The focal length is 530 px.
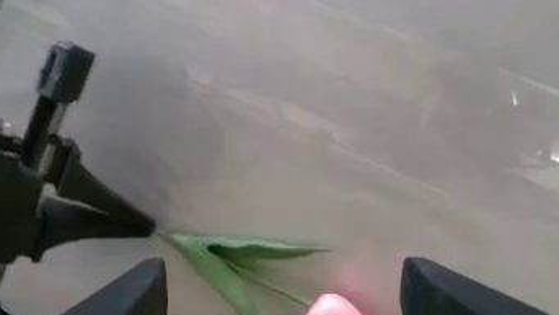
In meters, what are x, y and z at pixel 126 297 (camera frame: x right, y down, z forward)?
(-0.024, 0.022, 0.080)

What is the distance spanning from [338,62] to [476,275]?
143mm

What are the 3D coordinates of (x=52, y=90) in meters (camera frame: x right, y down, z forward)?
(-0.124, -0.037, 0.285)

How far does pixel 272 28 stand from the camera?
31.9cm

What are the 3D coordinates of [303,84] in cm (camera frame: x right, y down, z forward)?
(1.4, -4.3, 31.7)

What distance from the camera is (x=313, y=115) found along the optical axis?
0.32 m

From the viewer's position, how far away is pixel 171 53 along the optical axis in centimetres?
34.1

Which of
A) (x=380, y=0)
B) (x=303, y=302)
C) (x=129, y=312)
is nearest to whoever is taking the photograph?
(x=129, y=312)

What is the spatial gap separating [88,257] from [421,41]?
273 mm

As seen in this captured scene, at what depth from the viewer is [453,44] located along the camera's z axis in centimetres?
28.9

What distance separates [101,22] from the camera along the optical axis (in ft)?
1.17

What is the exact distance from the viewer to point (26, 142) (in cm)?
29.4

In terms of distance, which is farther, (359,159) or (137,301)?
(359,159)

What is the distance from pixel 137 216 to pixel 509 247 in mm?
224

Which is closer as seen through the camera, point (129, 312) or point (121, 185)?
point (129, 312)

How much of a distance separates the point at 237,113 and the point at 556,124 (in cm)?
17.6

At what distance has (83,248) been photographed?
386 mm

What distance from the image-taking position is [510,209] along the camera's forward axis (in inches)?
11.43

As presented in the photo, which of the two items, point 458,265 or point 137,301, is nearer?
point 137,301

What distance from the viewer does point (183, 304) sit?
14.35 inches

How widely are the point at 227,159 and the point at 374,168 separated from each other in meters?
0.09

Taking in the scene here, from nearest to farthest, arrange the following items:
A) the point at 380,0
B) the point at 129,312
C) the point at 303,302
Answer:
the point at 129,312 → the point at 380,0 → the point at 303,302

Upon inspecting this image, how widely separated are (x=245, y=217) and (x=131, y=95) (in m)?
0.11
